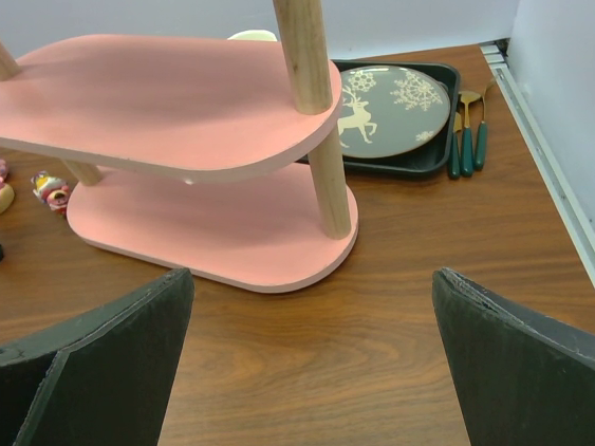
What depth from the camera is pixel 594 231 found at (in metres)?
0.45

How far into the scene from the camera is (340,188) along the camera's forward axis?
392 millimetres

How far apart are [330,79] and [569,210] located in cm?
33.8

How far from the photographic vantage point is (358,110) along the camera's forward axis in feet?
1.99

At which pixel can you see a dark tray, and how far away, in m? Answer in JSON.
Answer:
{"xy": [437, 162], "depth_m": 0.516}

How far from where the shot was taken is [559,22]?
535mm

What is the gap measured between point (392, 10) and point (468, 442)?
634mm

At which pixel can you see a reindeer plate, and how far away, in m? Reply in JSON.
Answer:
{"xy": [390, 109], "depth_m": 0.594}

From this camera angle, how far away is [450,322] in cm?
12.8

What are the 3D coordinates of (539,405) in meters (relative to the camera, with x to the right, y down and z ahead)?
(0.046, 0.035, 0.077)

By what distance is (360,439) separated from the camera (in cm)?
34.5

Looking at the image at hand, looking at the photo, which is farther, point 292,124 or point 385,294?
point 385,294

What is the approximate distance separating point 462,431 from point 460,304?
10.88 inches

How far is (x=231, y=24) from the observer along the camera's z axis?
0.71m

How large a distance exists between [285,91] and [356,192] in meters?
0.21

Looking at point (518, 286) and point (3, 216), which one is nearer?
point (518, 286)

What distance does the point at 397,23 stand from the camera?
696 millimetres

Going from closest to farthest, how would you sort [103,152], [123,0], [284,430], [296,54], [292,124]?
1. [296,54]
2. [292,124]
3. [103,152]
4. [284,430]
5. [123,0]

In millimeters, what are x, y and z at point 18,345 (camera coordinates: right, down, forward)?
(-54, 24, 82)
